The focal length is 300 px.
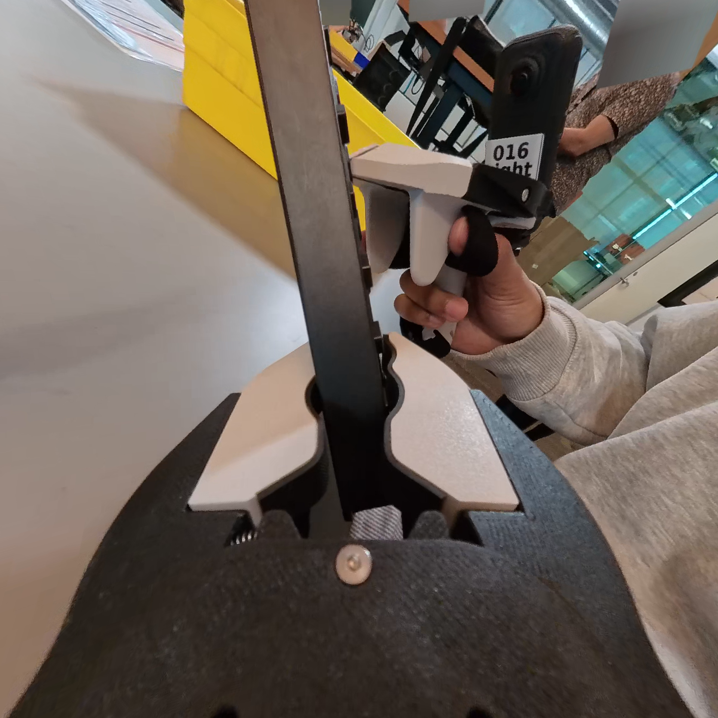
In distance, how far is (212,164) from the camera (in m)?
0.293

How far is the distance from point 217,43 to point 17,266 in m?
0.296

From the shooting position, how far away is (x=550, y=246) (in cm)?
388.4

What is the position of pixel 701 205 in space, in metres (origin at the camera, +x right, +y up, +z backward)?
(4.143, 1.858, -3.645)

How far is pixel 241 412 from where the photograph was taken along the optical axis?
0.086 meters

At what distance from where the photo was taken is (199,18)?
0.915 feet

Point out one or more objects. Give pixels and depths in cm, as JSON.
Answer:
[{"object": "yellow bin", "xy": [221, 77], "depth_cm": 30.3}, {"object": "black multi-port USB hub", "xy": [310, 194], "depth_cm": 8.6}]

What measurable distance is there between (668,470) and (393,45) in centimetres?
504.3

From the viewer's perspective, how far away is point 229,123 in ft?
1.076

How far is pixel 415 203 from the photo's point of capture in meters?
0.140

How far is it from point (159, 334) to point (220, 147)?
27.4 cm

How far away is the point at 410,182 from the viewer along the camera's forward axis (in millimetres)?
132

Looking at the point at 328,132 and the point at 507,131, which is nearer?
the point at 328,132

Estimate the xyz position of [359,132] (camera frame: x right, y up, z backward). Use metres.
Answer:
(0.001, 0.219, -0.290)

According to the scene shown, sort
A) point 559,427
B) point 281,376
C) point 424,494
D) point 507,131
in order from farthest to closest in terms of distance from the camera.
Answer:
point 559,427, point 507,131, point 281,376, point 424,494

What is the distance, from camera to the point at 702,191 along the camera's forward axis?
375.2cm

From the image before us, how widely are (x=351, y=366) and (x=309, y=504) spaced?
0.131 feet

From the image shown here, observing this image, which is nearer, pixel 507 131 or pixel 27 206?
pixel 27 206
